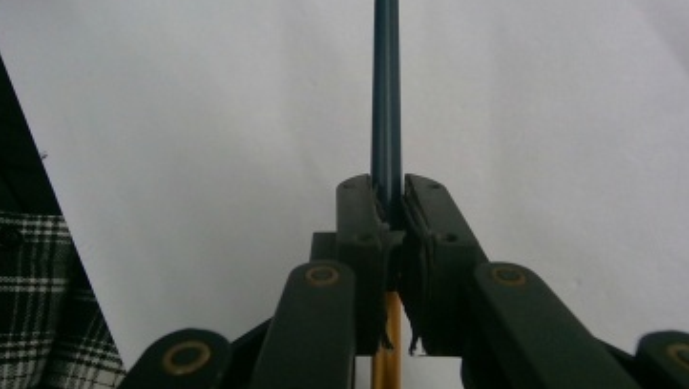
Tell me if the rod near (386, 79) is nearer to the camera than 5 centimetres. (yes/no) no
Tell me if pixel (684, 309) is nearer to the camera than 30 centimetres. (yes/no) yes
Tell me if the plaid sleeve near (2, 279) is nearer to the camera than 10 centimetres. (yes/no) no
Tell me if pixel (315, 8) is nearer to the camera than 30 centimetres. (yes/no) yes
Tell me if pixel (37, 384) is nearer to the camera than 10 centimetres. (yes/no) no
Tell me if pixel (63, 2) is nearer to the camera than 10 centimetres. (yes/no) no
